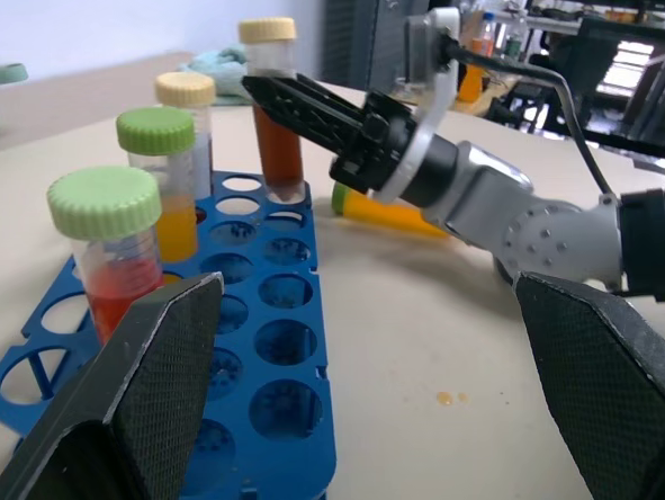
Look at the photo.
* **distance camera to the spot at pixel (x=646, y=358):** 63mm
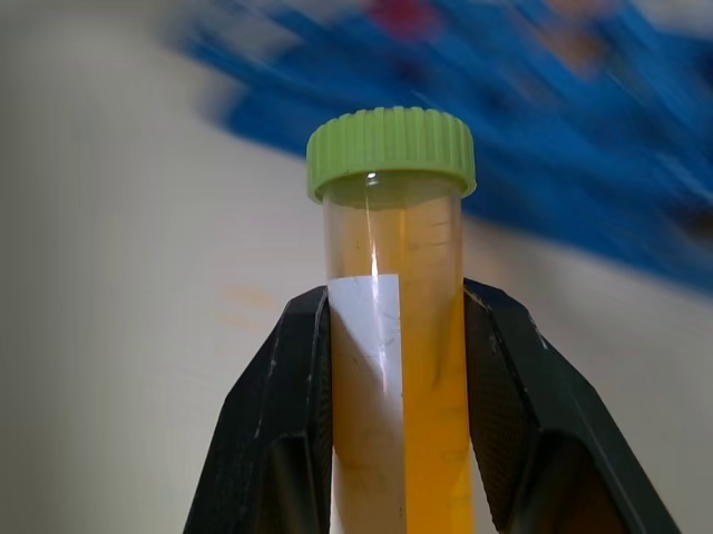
* **distance camera to the spot at pixel (x=450, y=339):** 79mm
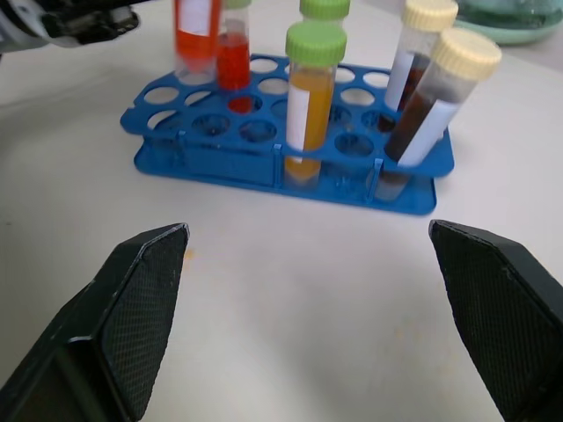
* **distance camera to the spot at pixel (x=285, y=320):** 206mm
